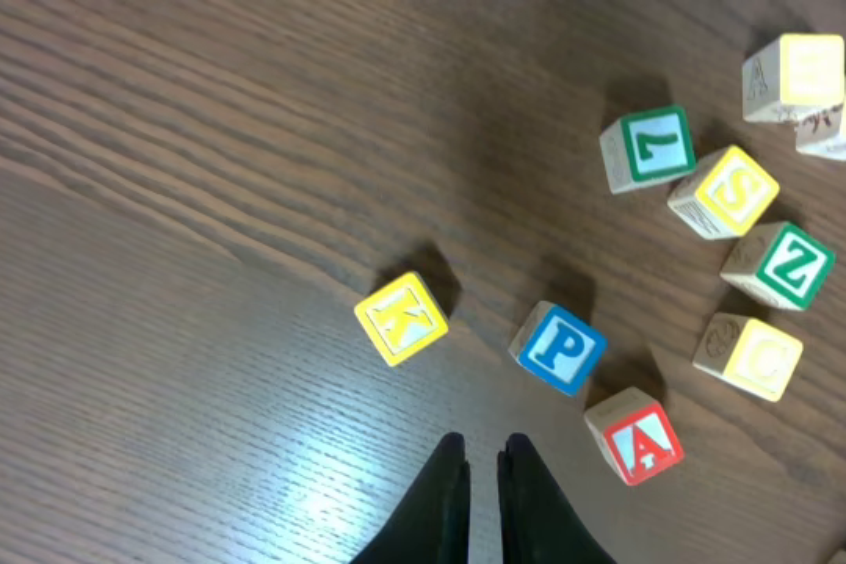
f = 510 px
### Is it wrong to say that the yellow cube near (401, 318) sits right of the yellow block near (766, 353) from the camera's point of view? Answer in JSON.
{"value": "yes"}

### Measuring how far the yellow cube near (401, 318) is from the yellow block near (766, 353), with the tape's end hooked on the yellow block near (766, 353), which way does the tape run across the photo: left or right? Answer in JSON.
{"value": "left"}

